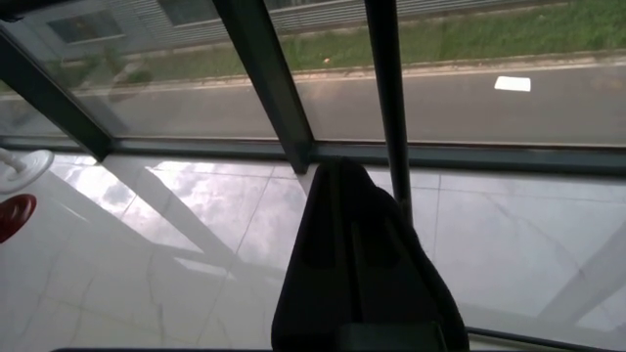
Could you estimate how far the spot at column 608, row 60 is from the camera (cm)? 89.9
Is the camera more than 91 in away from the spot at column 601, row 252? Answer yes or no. No
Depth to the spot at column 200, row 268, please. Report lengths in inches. 51.7
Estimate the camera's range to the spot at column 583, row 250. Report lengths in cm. 99.3
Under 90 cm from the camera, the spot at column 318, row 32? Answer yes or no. No
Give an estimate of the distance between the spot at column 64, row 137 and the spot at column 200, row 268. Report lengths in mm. 1647
